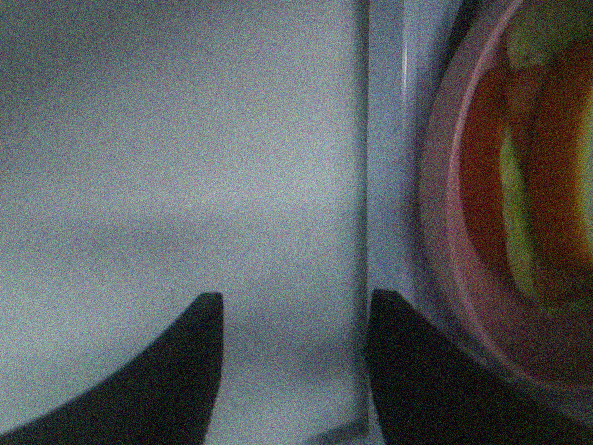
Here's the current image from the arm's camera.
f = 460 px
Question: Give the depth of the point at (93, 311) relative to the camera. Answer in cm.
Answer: About 21 centimetres.

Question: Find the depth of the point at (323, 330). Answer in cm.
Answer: Approximately 26 centimetres.

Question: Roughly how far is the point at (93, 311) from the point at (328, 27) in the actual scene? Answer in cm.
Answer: ~18 centimetres

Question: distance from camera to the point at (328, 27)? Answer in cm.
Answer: Approximately 24 centimetres.

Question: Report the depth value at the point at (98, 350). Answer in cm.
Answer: Somewhere near 21 centimetres.

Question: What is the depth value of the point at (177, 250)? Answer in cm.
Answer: It's 22 centimetres away.

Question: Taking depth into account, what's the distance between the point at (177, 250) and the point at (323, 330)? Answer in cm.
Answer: About 9 centimetres, straight-line.

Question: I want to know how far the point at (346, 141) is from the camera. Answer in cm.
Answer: Roughly 25 centimetres.

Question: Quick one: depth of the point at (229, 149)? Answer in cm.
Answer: About 22 centimetres from the camera.

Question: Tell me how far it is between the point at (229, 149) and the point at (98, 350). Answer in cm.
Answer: They're about 11 centimetres apart.

